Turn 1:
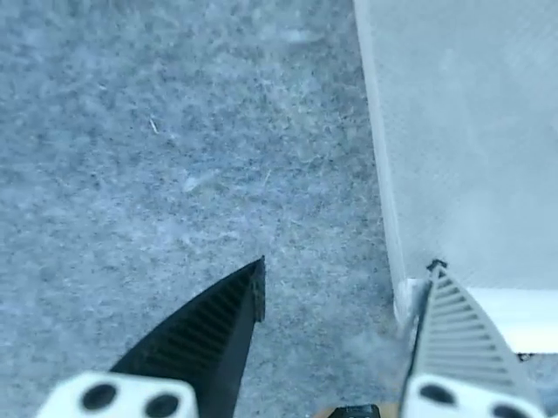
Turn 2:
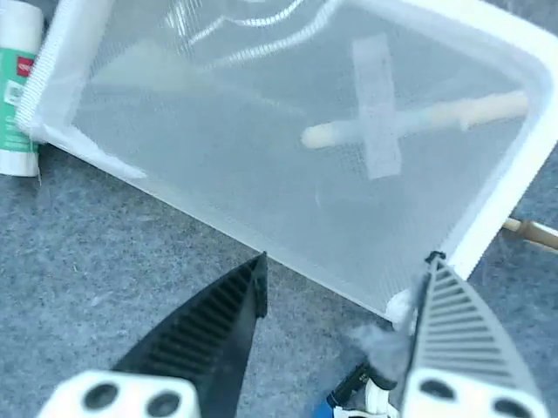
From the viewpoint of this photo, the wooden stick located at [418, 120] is 21 centimeters away.
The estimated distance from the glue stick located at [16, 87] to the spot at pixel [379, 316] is 23 centimeters.
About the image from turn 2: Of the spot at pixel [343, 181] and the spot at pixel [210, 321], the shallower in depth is the spot at pixel [210, 321].
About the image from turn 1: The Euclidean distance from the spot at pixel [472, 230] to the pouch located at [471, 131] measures 4 centimeters.
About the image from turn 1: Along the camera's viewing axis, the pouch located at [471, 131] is 13 centimeters out.
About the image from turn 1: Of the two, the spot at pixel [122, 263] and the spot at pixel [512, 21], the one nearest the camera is the spot at pixel [512, 21].
